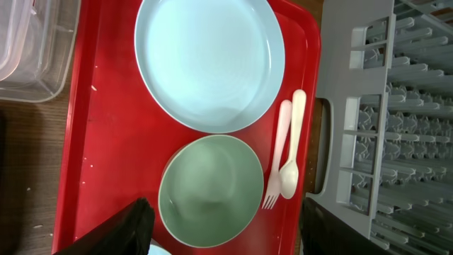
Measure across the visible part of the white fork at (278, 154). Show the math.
True size ≈ 15.6 cm
Edges: (269, 208), (289, 100)
Apparent size = √((289 - 269)² + (208 - 100)²) = 110 px
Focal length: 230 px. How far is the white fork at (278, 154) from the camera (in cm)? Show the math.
Depth = focal length × true size / apparent size = 230 × 15.6 / 110 = 32.6 cm
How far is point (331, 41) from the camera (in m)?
0.35
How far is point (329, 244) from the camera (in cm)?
6.9
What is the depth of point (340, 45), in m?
0.34
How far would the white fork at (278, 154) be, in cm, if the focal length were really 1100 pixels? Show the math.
Depth = focal length × true size / apparent size = 1100 × 15.6 / 110 = 156.0 cm
